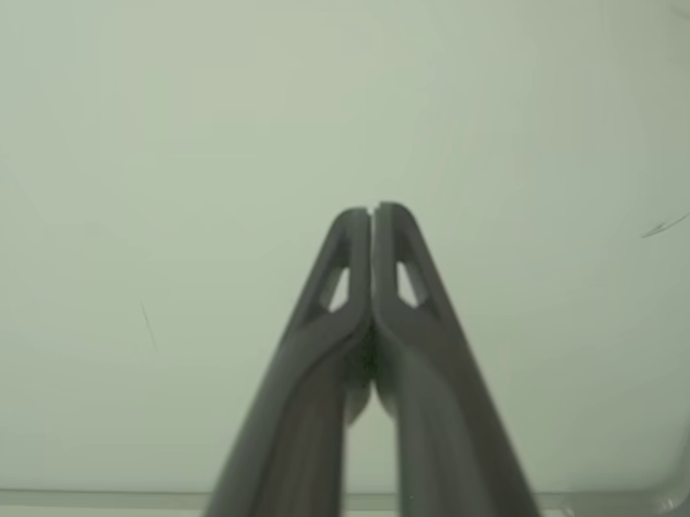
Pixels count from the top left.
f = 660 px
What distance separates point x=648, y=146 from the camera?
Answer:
Measured from the camera, point x=648, y=146 is 774 mm away.
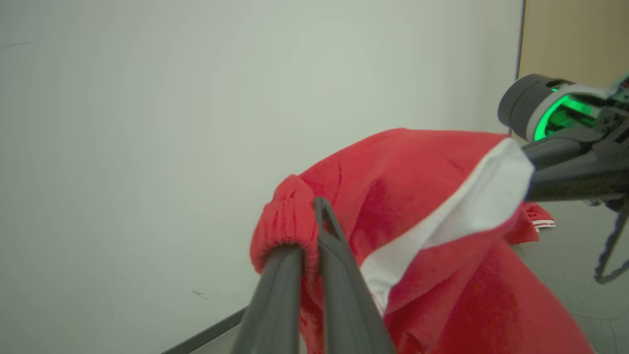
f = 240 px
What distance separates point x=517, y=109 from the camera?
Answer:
Measured from the camera, point x=517, y=109 is 185 mm away.
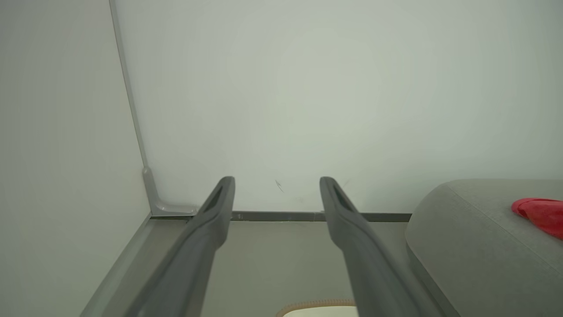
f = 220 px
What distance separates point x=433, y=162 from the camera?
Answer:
Measured from the camera, point x=433, y=162 is 849 mm away.
